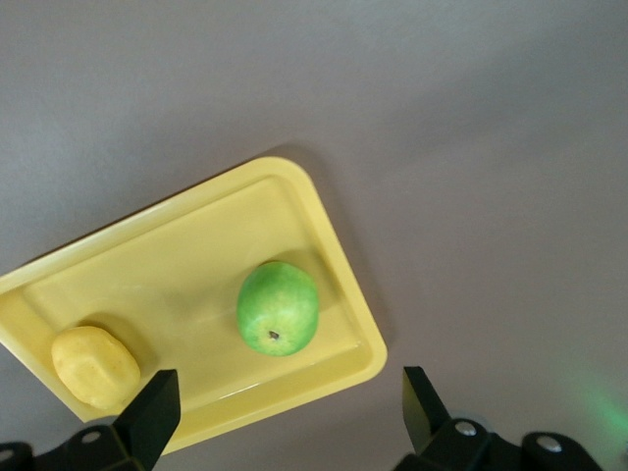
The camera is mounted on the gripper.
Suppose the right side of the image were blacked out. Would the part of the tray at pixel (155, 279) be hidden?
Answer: no
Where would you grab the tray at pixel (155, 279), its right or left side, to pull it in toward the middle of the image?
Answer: right
